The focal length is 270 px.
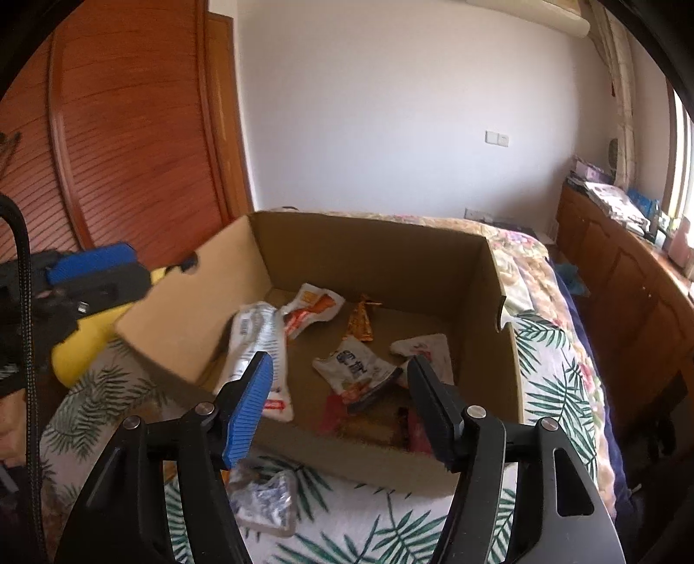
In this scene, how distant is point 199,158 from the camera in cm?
94.2

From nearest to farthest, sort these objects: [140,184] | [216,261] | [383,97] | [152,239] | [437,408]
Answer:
[437,408] < [216,261] < [140,184] < [152,239] < [383,97]

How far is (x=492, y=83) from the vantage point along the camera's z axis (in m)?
1.145

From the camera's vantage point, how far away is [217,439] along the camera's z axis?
0.212 ft

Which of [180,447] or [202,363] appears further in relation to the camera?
[202,363]

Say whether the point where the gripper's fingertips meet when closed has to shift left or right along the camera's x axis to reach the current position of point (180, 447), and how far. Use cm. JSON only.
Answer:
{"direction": "left", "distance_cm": 4.7}

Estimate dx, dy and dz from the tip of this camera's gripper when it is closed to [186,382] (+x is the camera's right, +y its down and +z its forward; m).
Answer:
(-0.091, 0.019, 0.002)

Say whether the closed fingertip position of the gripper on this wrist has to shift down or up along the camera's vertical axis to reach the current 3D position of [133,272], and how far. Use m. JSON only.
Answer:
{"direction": "up", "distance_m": 0.044}

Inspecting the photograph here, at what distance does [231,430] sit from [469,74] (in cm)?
200.7

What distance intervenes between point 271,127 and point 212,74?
3.431 feet

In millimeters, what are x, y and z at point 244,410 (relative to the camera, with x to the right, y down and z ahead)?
(-32, 41, 79)

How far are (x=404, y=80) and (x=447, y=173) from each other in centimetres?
72.7

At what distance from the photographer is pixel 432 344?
28.2 centimetres

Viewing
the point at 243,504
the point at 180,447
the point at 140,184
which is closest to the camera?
the point at 180,447

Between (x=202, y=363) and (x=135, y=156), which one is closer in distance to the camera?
(x=202, y=363)

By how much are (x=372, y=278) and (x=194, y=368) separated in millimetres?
240

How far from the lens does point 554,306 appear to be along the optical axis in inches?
27.21

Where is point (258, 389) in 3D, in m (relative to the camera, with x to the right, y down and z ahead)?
(-0.032, 0.039, 0.095)

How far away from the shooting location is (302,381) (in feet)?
0.887

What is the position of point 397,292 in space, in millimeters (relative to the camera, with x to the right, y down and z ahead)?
(72, 5, 331)

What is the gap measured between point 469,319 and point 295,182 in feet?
6.773

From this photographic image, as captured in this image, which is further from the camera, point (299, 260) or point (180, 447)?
point (299, 260)

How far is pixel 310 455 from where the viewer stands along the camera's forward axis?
0.491 ft

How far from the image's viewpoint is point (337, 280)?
0.353m

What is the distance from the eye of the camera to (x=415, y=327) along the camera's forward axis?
32.2 centimetres

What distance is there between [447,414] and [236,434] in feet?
0.219

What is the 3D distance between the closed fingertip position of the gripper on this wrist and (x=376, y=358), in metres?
0.164
